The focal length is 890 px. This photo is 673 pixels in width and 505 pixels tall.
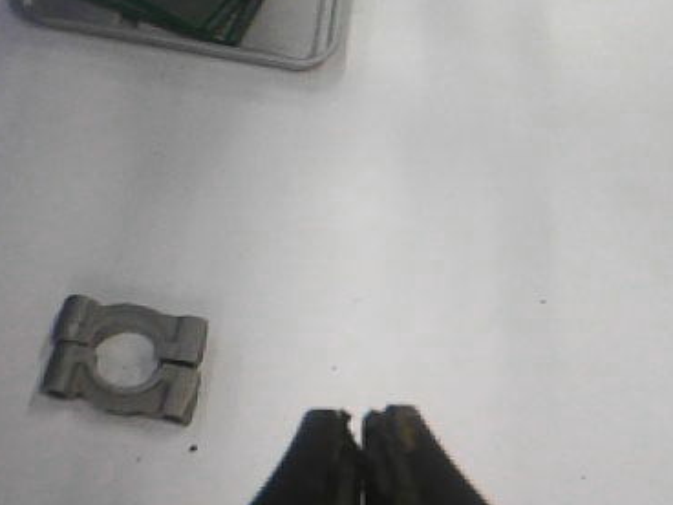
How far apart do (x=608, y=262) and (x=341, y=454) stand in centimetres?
29.8

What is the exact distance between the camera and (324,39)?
1.380 feet

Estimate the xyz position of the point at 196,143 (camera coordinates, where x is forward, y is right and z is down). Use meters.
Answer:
(0.386, -0.060, -0.047)

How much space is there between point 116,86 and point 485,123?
16.6 centimetres

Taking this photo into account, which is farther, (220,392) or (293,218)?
(293,218)

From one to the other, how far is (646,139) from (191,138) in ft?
0.686

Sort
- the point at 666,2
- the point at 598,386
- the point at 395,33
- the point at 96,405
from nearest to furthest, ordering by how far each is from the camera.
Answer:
the point at 96,405, the point at 598,386, the point at 395,33, the point at 666,2

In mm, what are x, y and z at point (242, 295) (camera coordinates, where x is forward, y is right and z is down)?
(352, -37, 17)

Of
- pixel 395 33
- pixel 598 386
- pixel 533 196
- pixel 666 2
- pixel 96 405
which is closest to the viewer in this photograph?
pixel 96 405

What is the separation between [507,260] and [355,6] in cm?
15.1

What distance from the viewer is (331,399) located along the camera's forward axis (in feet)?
1.100

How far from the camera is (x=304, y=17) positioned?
0.427m

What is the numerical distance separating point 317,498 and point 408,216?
0.959 feet

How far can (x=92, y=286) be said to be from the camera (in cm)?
34.7

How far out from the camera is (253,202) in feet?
1.229

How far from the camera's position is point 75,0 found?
41.4cm

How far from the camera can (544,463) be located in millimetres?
332

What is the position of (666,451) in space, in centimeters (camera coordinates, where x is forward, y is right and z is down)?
(34.0, 12.6, 7.6)

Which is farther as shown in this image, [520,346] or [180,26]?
[180,26]

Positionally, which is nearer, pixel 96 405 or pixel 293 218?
pixel 96 405

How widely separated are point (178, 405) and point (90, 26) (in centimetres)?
18.3

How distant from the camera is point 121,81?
398 millimetres

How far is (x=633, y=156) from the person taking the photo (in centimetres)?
41.2
